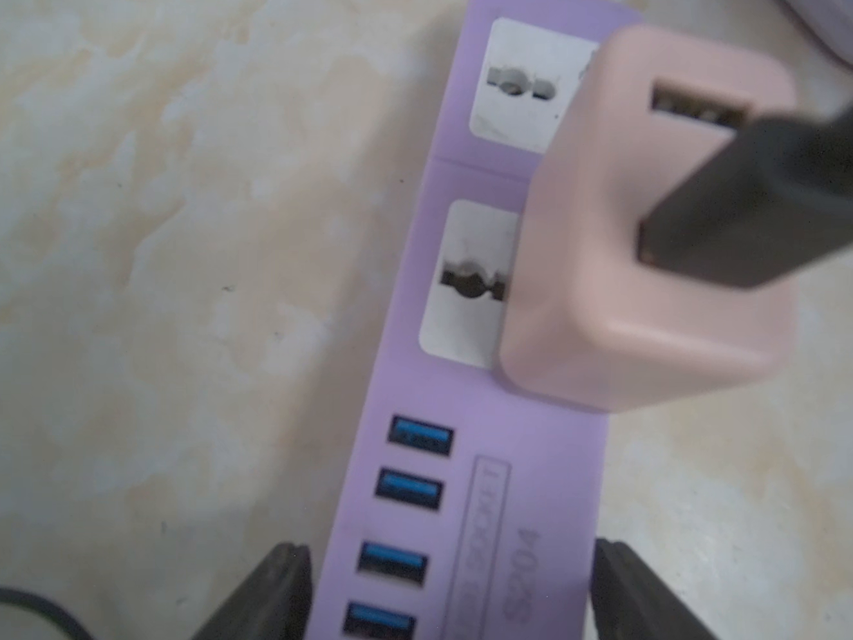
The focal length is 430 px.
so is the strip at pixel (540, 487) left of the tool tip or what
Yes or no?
no
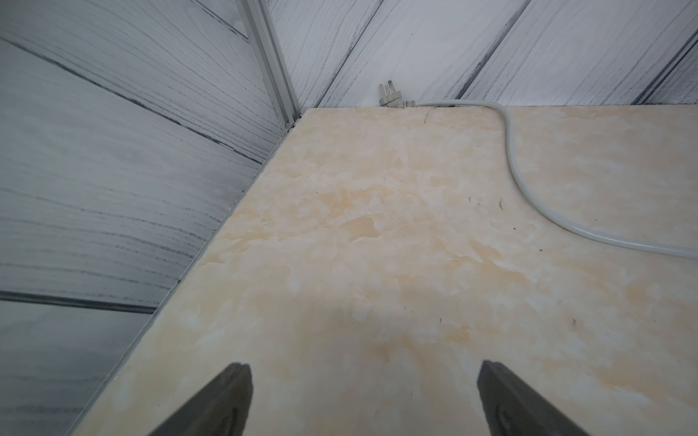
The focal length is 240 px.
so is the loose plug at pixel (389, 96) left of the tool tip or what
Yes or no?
no
